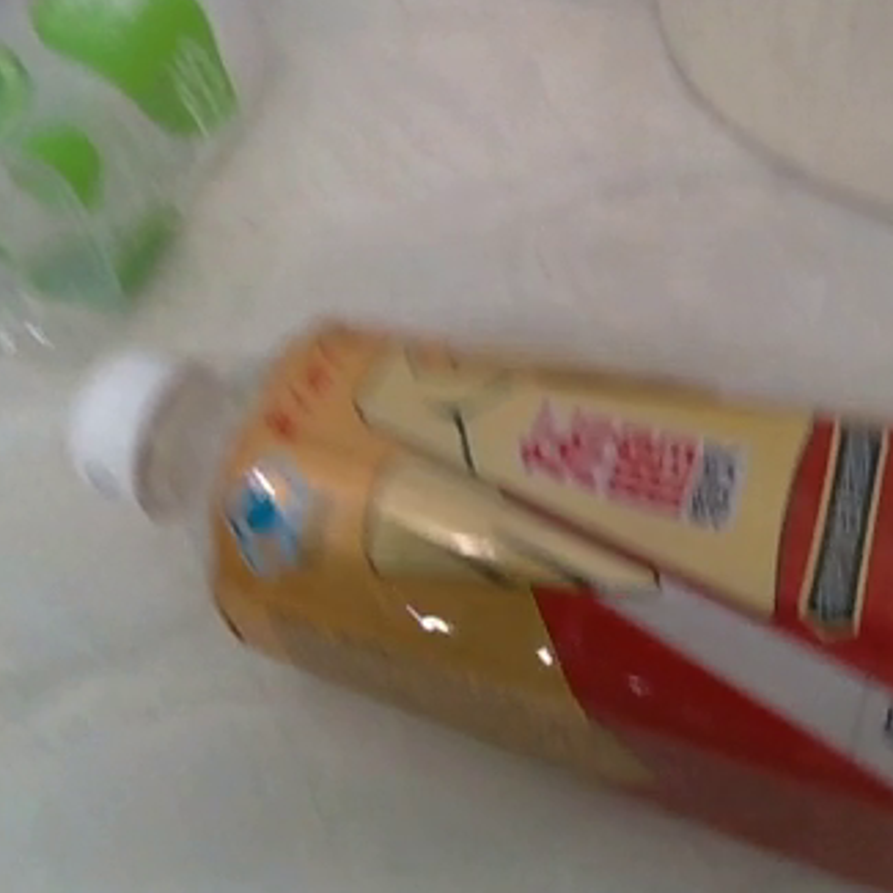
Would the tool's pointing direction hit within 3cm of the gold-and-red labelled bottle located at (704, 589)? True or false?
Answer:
false
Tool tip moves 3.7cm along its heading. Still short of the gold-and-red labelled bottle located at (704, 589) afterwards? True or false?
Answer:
true
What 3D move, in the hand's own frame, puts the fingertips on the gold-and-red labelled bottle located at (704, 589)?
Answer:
right 3.1cm, down 2.9cm and forward 5.2cm
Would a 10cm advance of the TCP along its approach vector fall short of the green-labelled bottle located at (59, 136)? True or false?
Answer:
true
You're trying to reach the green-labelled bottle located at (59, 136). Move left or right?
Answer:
left
